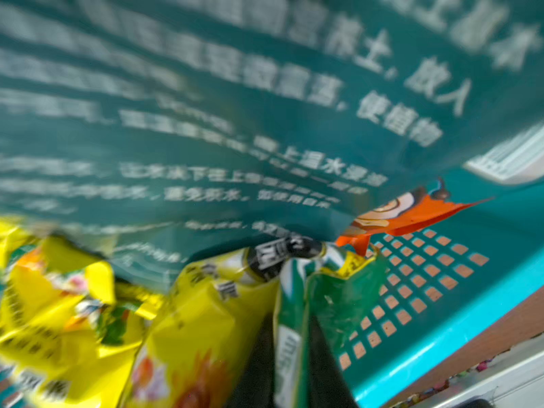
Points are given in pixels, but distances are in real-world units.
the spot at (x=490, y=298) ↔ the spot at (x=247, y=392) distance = 12.5 centimetres
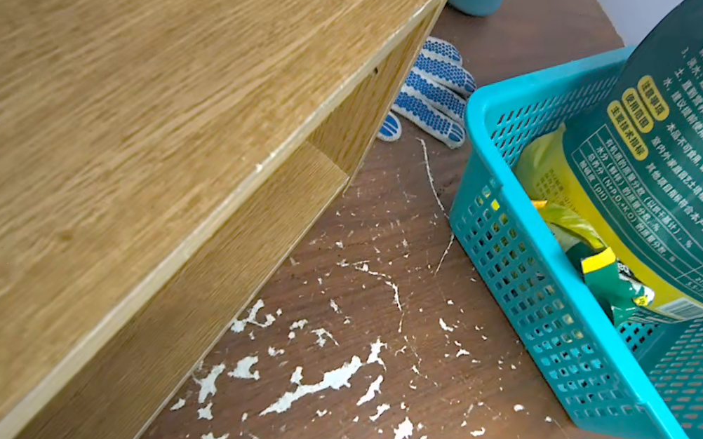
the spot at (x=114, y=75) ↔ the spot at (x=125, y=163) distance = 2.7 centimetres
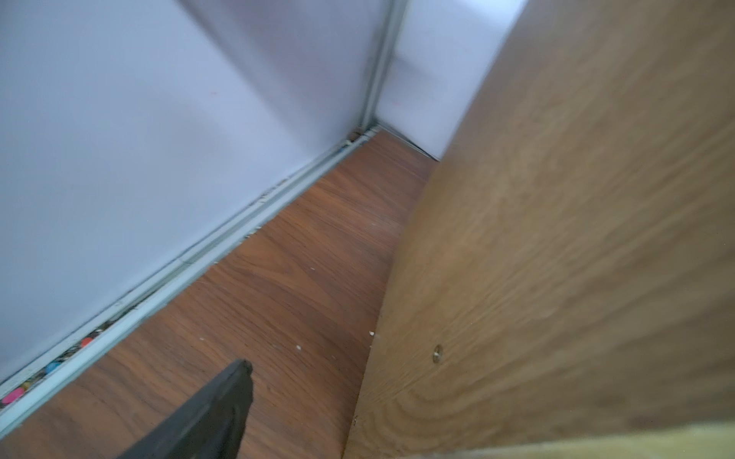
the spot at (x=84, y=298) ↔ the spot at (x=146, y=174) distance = 12.4 centimetres
